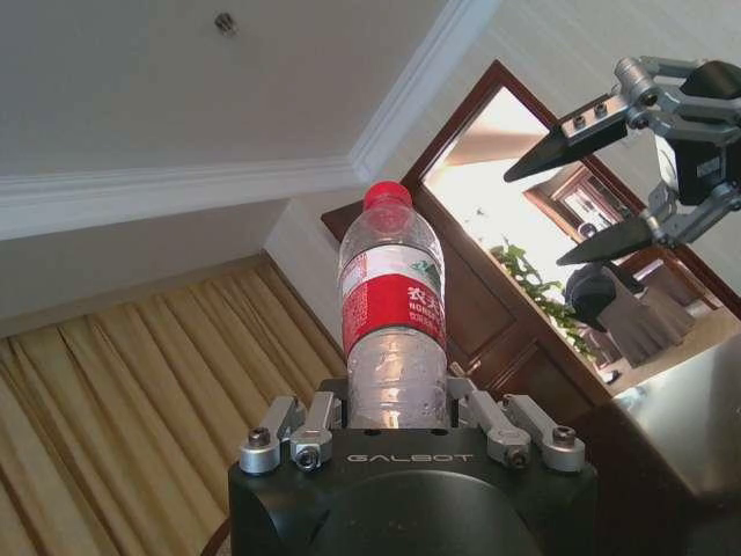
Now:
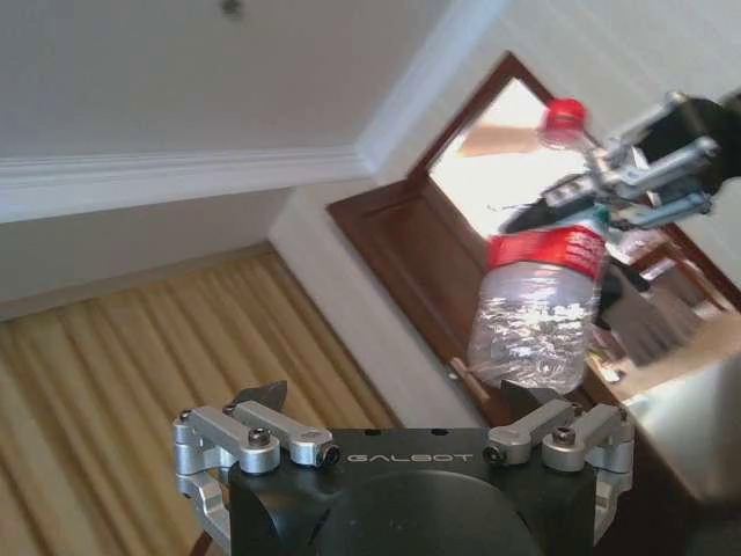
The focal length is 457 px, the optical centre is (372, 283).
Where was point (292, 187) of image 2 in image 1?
[286, 198]
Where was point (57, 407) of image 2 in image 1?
[58, 423]
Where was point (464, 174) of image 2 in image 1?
[457, 182]
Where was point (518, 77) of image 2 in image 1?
[506, 85]
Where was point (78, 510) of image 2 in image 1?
[82, 526]
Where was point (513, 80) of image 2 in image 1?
[502, 89]
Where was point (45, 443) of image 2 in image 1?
[48, 459]
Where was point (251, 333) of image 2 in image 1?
[250, 344]
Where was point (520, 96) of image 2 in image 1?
[509, 104]
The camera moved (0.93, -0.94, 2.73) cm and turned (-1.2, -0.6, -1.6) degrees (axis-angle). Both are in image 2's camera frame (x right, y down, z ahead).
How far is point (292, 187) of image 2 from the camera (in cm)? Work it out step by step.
Same point in image 1: (286, 198)
Lens distortion: small
With the camera's turn undone = (286, 198) rotated by (1.2, 0.6, 1.6) degrees = (293, 186)
Shift in x = 293 - 292 = 1 px, too small to triangulate
Depth by eye ~ 255.0 cm
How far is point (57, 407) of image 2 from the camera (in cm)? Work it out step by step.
Same point in image 1: (58, 423)
Lens distortion: small
With the camera's turn undone = (58, 423) rotated by (1.2, 0.6, 1.6) degrees = (63, 403)
Shift in x = 63 - 57 = 6 px, too small to triangulate
Depth by eye ~ 203.0 cm
